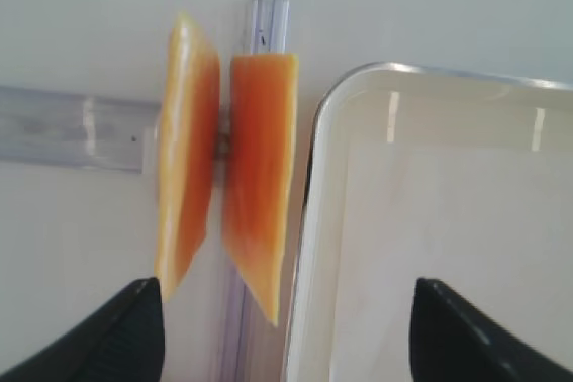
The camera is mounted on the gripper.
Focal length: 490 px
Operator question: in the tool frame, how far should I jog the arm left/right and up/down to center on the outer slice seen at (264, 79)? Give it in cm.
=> left by 0.7 cm and up by 4.2 cm
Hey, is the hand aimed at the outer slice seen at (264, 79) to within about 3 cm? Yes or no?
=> no
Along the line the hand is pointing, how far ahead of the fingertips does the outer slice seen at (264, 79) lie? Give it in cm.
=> 6.6 cm
